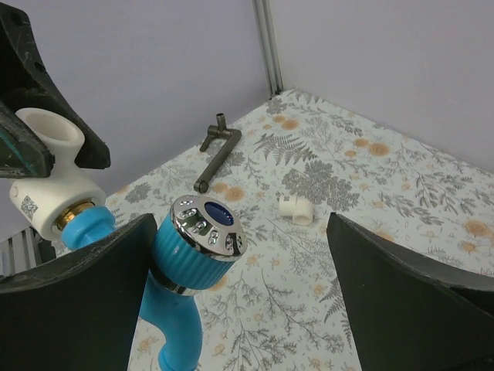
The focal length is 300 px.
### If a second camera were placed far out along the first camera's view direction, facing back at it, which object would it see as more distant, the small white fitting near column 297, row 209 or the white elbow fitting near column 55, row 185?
The white elbow fitting.

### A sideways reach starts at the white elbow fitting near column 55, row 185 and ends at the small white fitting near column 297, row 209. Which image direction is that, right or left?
Right.

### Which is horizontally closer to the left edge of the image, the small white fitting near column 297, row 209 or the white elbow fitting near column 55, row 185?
The white elbow fitting.

